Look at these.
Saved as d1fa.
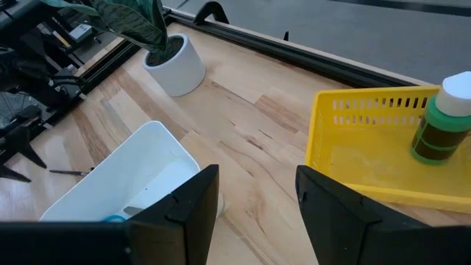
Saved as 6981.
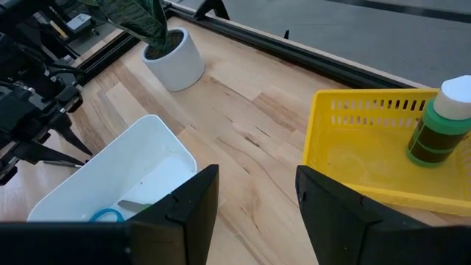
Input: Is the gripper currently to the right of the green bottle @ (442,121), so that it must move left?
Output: Nope.
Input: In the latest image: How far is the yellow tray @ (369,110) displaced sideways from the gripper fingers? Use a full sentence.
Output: The left-right offset of the yellow tray @ (369,110) with respect to the end effector is 13.9 centimetres to the right.
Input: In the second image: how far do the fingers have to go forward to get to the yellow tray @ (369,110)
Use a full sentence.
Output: The fingertips would draw level with the yellow tray @ (369,110) after a forward move of 16.5 centimetres.
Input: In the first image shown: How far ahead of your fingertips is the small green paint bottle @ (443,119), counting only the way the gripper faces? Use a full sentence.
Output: The approach depth from the fingertips to the small green paint bottle @ (443,119) is about 8.7 centimetres.
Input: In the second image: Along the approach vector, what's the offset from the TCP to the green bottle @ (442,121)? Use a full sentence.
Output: Ignoring sideways offset, the green bottle @ (442,121) is ahead of the fingertips along the approach axis by 8.7 centimetres.
